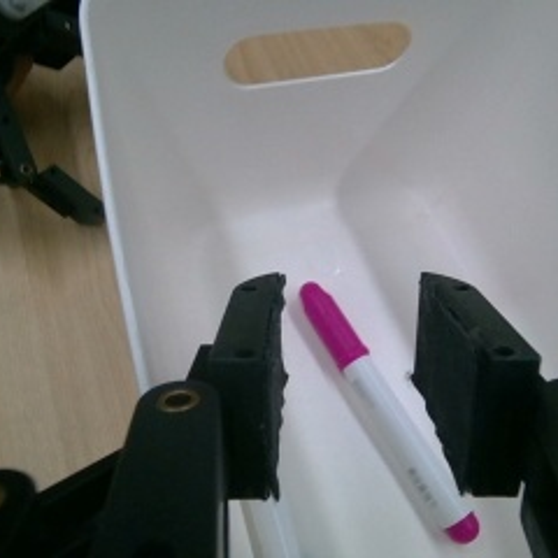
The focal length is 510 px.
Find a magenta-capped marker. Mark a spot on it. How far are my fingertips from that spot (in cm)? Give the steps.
Where the fingertips would meet: at (348, 317), depth ≈ 11.2 cm
Magenta-capped marker: at (375, 403), depth ≈ 24.1 cm
Ahead = object depth - fingertip depth = 24.1 - 11.2 = 12.9 cm
Right of the fingertips ≈ 2.4 cm
Down from the fingertips ≈ 5.0 cm
Distance = √(ahead² + right² + down²) = √(12.9² + 2.4² + 5.0²) = 14.0 cm
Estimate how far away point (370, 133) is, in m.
0.263
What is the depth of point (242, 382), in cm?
7.4
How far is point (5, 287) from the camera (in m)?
0.250
